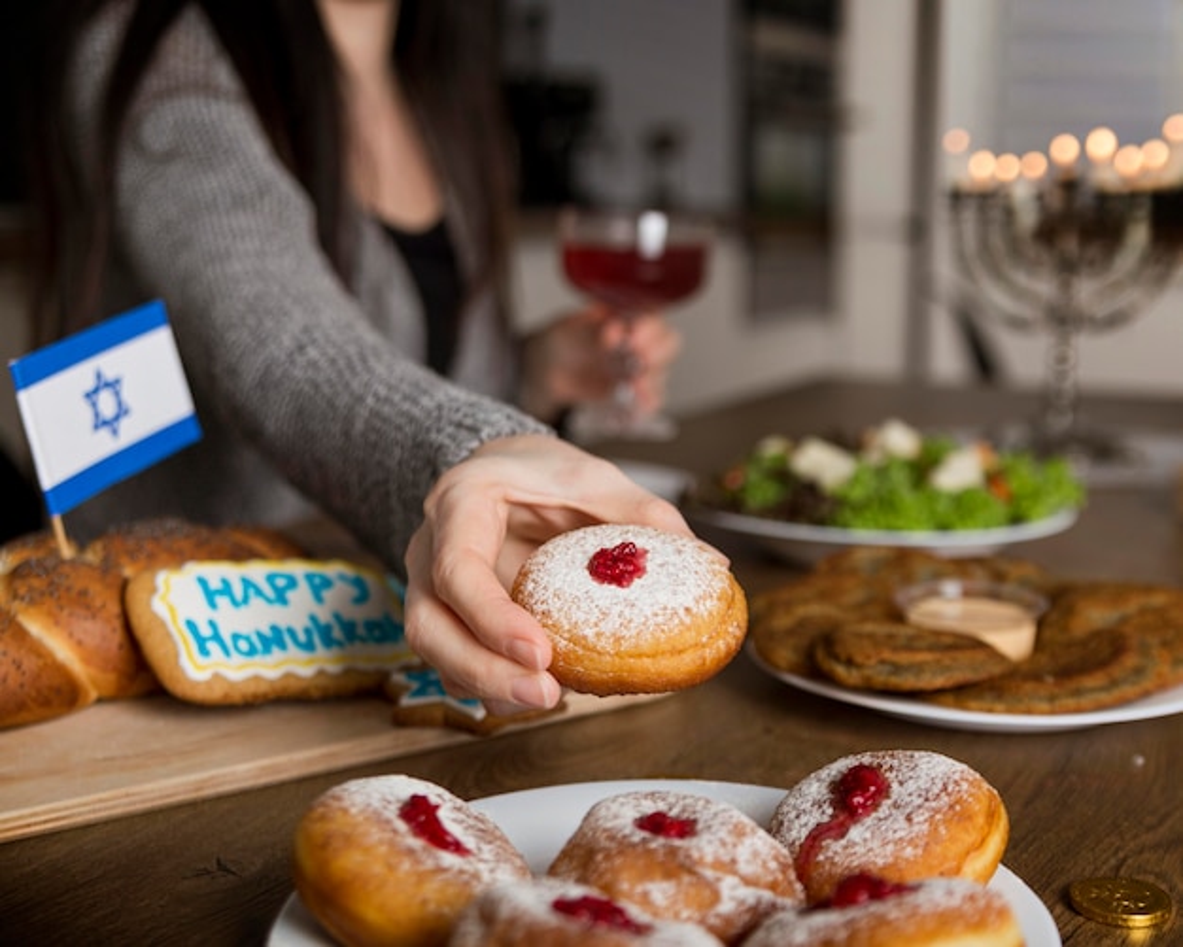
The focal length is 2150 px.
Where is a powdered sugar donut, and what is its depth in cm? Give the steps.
Location: (634, 609)
Endpoints: (513, 588), (745, 628)
Size in the image = √((745 - 513)² + (628 - 588)²) = 235 px
Real size ≈ 9.3 cm
Depth = focal length × real size / size in the image = 2150 × 9.3 / 235 = 85.1 cm
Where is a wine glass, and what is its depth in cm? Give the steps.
Location: (630, 292)
Endpoints: (620, 437), (637, 210)
Size in the image = √((637 - 620)² + (437 - 210)²) = 228 px
Real size ≈ 15.8 cm
Depth = focal length × real size / size in the image = 2150 × 15.8 / 228 = 149.0 cm
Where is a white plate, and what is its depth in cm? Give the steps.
Location: (874, 537)
Endpoints: (688, 518), (1074, 522)
Size in the image = √((1074 - 688)² + (522 - 518)²) = 386 px
Real size ≈ 22.3 cm
Depth = focal length × real size / size in the image = 2150 × 22.3 / 386 = 124.2 cm
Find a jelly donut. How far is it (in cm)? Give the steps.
Location: (681, 860)
Endpoints: (571, 836), (800, 887)
Size in the image = √((800 - 571)² + (887 - 836)²) = 235 px
Real size ≈ 8.0 cm
Depth = focal length × real size / size in the image = 2150 × 8.0 / 235 = 73.2 cm
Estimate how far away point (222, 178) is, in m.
1.27
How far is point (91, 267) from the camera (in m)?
1.40
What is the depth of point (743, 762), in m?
0.95
